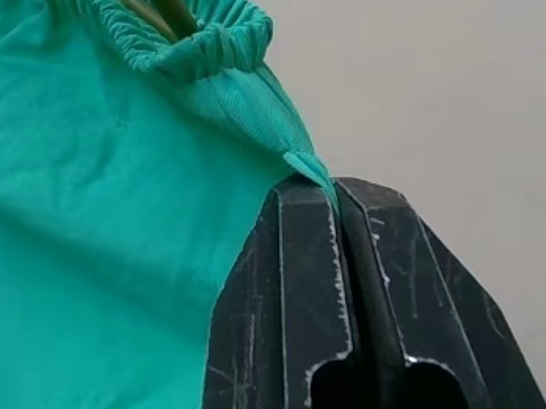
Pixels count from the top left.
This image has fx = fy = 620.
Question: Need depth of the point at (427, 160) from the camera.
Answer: roughly 19.5 cm

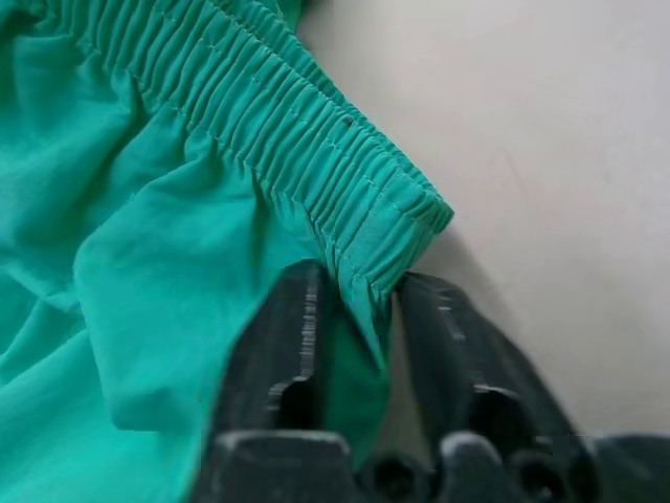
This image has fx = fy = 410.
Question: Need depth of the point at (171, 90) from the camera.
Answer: roughly 9.4 cm

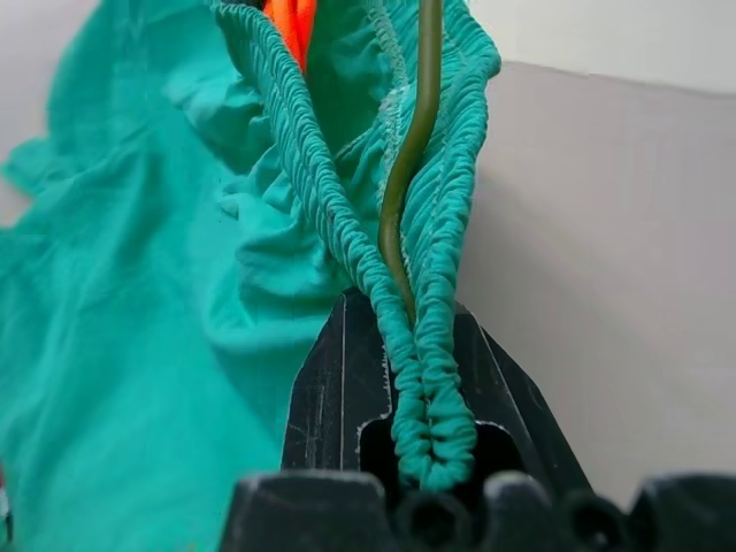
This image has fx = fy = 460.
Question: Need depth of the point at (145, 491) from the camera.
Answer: roughly 18.8 cm

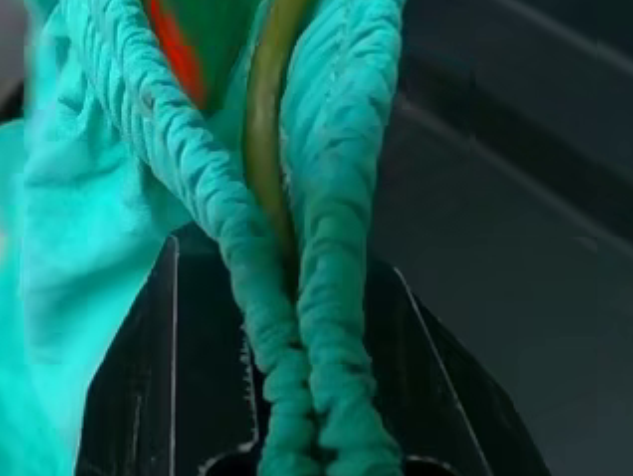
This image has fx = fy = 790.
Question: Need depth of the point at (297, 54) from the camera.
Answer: roughly 7.9 cm

